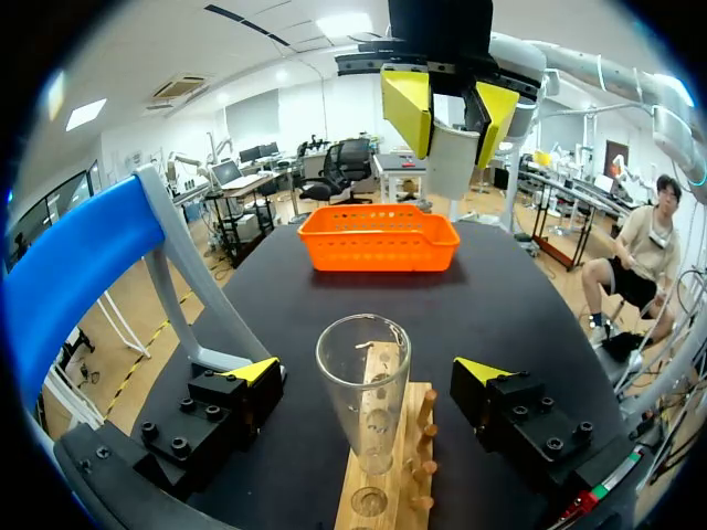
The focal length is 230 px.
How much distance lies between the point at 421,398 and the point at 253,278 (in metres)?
0.390

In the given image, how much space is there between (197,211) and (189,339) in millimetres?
4877

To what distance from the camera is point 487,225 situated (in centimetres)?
61.9

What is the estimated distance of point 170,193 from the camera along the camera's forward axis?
2.958m

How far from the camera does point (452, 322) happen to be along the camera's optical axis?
1.064ft

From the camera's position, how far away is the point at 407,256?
0.414 metres

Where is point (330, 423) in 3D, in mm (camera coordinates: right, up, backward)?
(-36, -158, -213)

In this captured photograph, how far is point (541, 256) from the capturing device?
1.862m

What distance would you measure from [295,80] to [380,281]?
17.737 ft

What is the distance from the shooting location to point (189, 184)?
2.462m

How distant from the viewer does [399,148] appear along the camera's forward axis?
3367 mm

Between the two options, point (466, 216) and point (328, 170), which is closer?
point (328, 170)

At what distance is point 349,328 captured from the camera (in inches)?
4.30

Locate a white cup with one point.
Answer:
[453,160]

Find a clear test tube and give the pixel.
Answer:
(363, 387)

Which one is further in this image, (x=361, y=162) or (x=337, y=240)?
(x=361, y=162)

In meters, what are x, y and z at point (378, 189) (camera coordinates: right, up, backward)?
(0.226, 1.436, -3.698)

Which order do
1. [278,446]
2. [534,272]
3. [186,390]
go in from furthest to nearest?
[534,272] → [186,390] → [278,446]

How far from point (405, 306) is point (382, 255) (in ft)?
0.349
